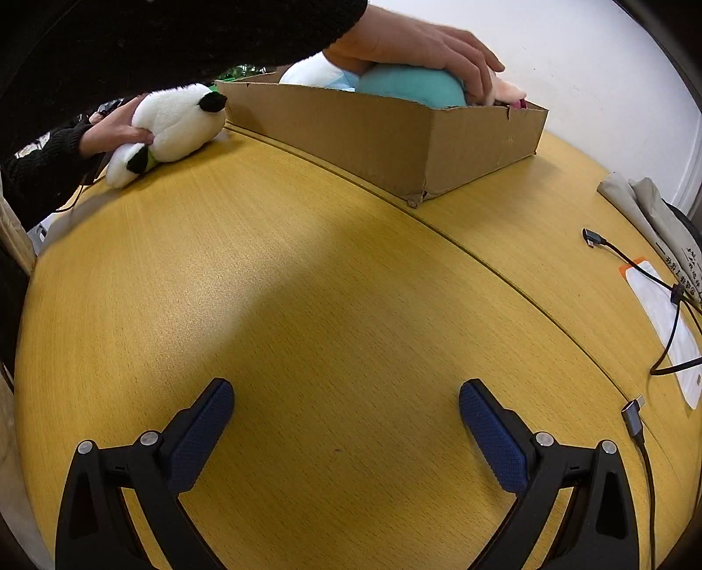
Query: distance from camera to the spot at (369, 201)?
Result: Roughly 0.196 m
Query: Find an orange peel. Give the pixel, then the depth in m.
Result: I can't find the orange peel in this picture.
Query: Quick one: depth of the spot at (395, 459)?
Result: Roughly 0.093 m
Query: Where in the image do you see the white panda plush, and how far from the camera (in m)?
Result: (176, 123), 0.223 m
